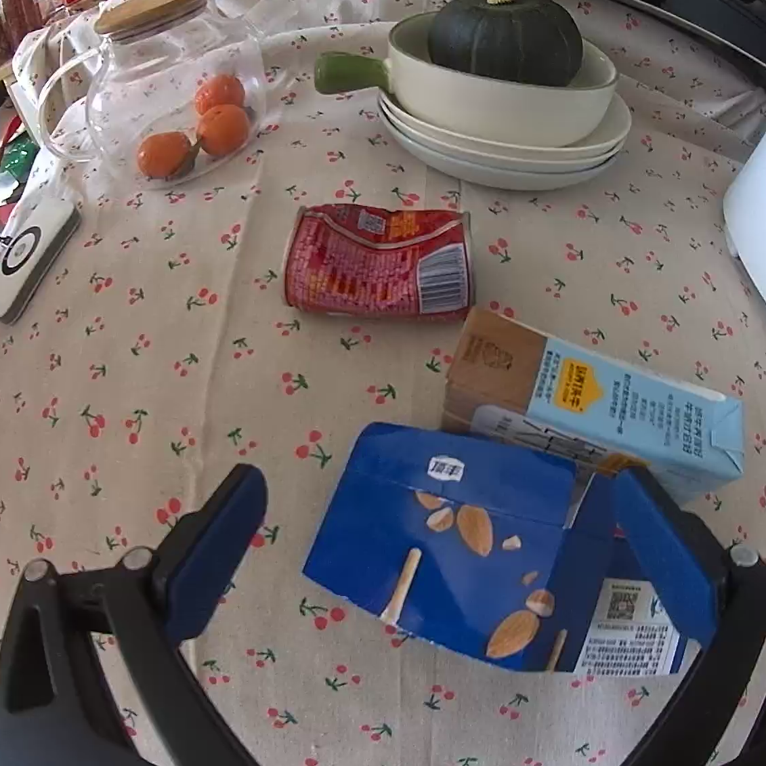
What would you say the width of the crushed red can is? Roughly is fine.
8cm.
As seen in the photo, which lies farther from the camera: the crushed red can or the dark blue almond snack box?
The crushed red can.
